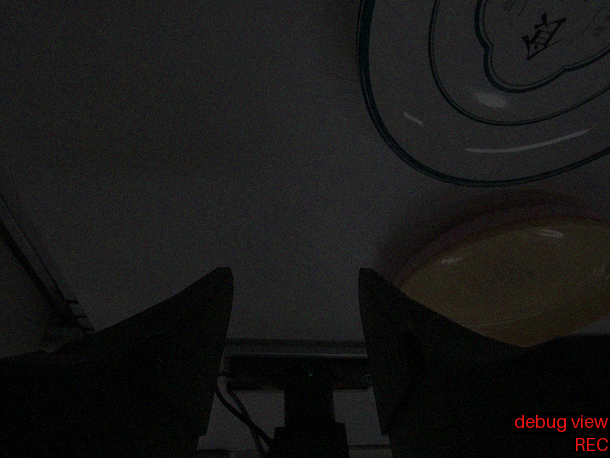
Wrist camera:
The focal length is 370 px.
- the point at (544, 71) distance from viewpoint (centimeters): 19.0
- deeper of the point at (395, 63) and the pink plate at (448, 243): pink plate at (448, 243)
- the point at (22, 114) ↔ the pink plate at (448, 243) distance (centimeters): 27.8
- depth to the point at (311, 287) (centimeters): 34.8
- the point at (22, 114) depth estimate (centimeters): 20.7
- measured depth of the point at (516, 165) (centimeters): 22.4
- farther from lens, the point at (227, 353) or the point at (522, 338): point at (227, 353)
